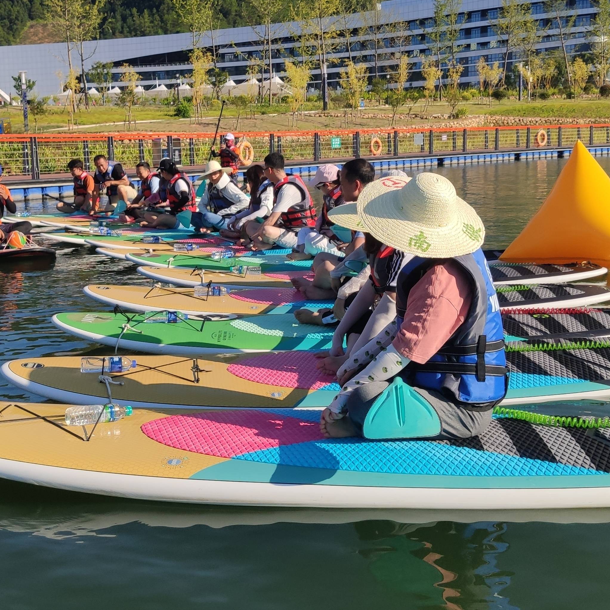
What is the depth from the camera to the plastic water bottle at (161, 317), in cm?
821.9
